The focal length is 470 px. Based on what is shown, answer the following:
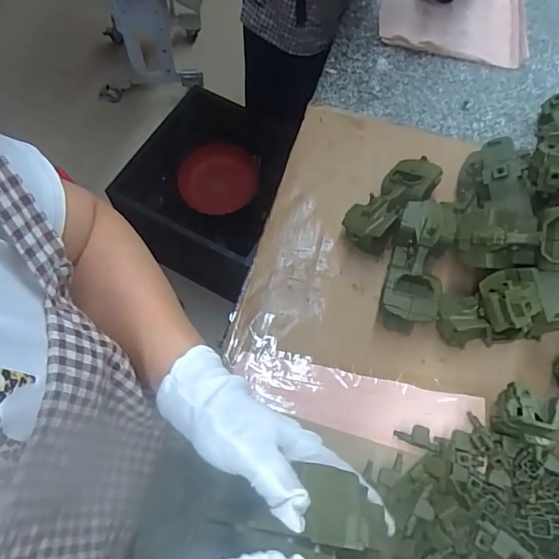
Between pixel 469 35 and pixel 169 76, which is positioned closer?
pixel 469 35

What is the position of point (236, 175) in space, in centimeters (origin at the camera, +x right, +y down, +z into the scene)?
(-13.8, -33.3, 149.1)

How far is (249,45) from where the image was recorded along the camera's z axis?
3.496 ft

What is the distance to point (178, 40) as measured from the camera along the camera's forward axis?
1585mm

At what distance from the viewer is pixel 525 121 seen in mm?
871

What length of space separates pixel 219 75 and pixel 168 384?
150.3cm

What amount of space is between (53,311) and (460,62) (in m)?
0.908

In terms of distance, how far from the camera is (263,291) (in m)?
0.702

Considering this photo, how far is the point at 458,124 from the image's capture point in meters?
0.856

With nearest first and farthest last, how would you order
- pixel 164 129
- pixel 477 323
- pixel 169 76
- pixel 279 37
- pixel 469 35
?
1. pixel 477 323
2. pixel 469 35
3. pixel 279 37
4. pixel 164 129
5. pixel 169 76

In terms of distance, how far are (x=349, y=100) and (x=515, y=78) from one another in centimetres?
34.1

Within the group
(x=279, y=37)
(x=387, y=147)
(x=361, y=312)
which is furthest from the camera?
(x=279, y=37)

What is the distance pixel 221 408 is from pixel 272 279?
0.416 meters

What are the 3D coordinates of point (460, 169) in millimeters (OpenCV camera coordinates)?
(297, -180, 766)

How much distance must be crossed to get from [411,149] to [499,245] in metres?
0.251

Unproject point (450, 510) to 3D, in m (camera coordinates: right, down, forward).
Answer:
(0.198, 0.267, 0.542)

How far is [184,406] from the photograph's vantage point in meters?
0.312

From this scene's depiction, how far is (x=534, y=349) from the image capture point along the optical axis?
69.9cm

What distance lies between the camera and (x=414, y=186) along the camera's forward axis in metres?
0.706

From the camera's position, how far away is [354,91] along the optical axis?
864 millimetres

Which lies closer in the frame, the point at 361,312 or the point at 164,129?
the point at 361,312

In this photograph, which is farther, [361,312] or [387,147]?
[387,147]

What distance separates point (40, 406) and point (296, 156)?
0.642 meters
